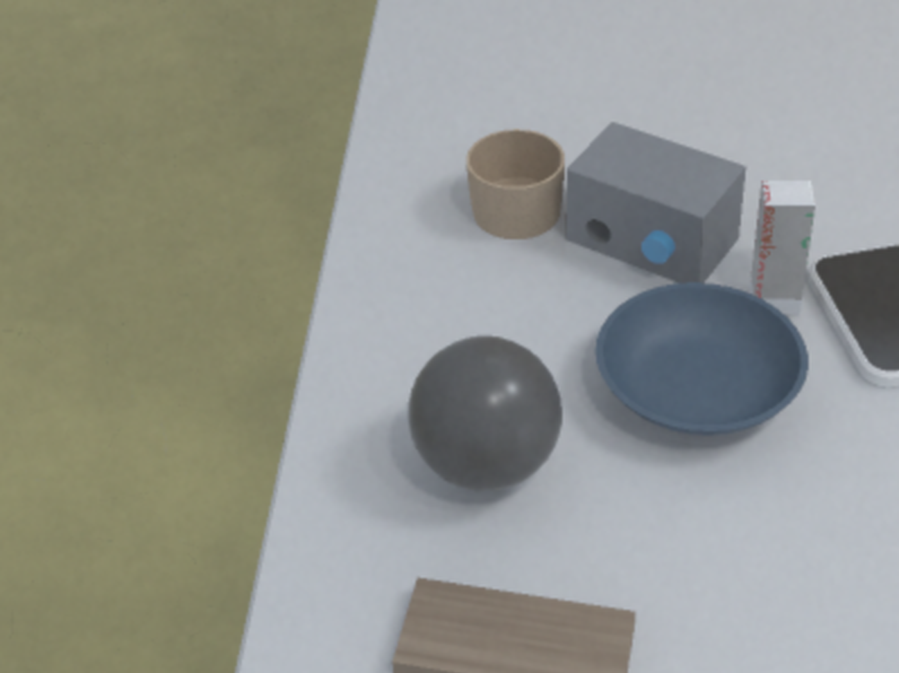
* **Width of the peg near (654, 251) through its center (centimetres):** 1.3
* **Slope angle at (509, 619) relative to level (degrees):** 0
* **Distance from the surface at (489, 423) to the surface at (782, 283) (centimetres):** 15.8
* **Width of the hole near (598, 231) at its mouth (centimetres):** 1.3
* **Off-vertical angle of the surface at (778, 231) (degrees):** 0
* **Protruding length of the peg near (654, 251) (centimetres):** 0.6
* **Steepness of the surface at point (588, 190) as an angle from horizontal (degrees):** 89
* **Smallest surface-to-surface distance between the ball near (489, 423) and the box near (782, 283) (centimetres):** 10.8
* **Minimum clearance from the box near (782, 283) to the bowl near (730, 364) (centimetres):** 0.7
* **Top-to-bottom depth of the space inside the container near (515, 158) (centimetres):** 2.5
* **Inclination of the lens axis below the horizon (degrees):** 44
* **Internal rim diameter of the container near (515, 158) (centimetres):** 4.1
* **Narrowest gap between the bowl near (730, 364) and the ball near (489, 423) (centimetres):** 2.4
